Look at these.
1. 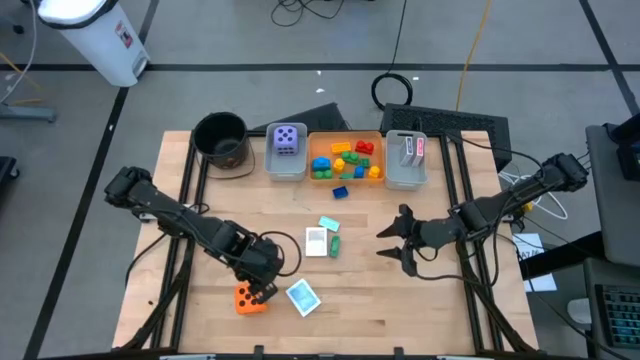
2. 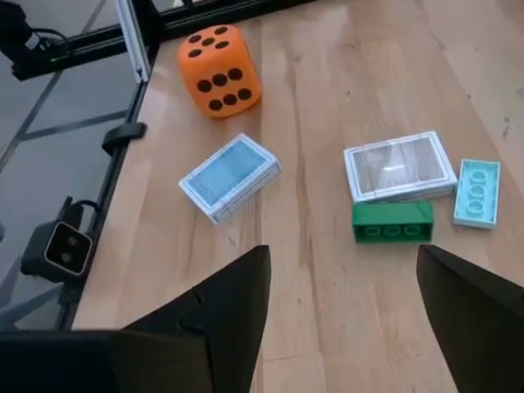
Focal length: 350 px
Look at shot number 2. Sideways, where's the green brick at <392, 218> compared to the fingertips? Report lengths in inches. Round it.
2 to the right
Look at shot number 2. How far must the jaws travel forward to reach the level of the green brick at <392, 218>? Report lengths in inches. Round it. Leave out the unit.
6
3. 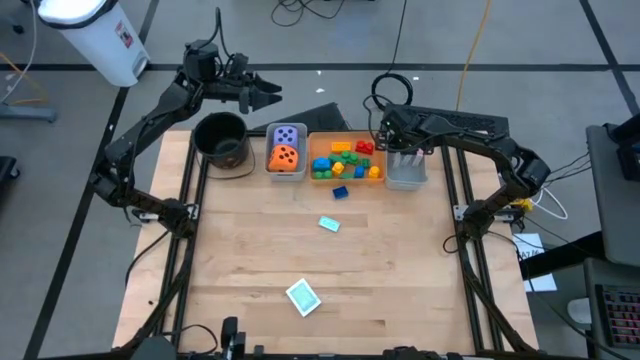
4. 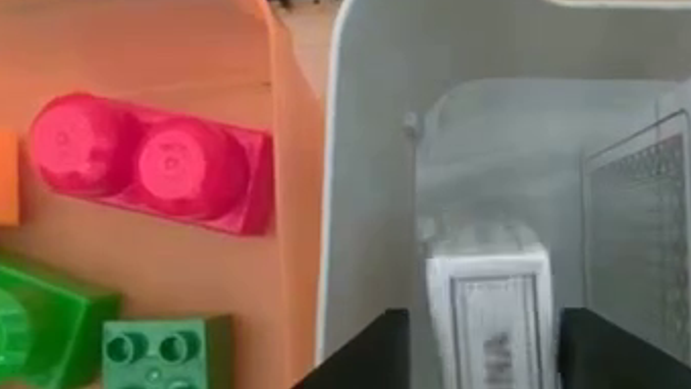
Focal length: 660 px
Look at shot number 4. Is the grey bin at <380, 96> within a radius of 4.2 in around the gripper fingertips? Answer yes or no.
yes
